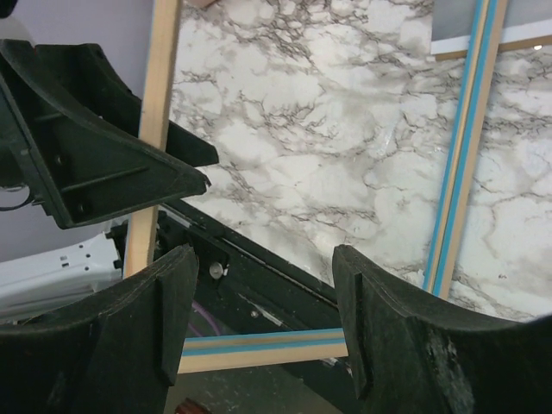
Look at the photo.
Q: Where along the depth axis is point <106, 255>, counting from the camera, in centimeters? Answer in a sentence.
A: Point <106, 255> has a depth from the camera of 48 centimeters.
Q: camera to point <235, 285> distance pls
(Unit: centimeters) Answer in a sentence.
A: Looking through the camera, point <235, 285> is about 56 centimeters away.
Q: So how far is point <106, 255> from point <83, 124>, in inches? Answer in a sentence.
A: Point <106, 255> and point <83, 124> sit about 14 inches from each other.
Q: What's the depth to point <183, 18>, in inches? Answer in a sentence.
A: Along the camera's viewing axis, point <183, 18> is 26 inches out.
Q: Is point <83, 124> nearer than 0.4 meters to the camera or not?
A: Yes.
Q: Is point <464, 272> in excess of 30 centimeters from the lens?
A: Yes.
